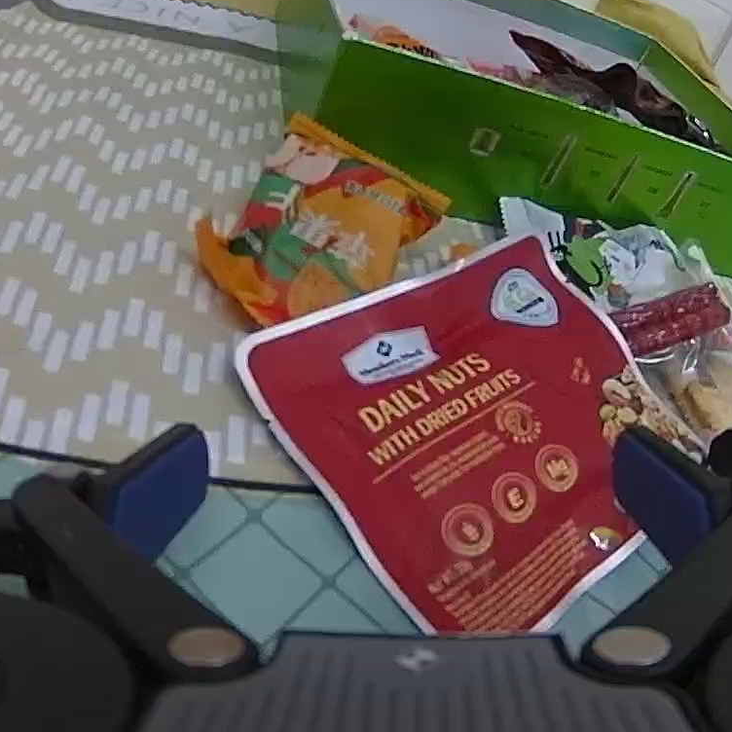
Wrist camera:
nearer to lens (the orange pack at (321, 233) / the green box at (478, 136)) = orange pack
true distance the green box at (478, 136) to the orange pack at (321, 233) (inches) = 3.5
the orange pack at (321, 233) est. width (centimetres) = 5.8
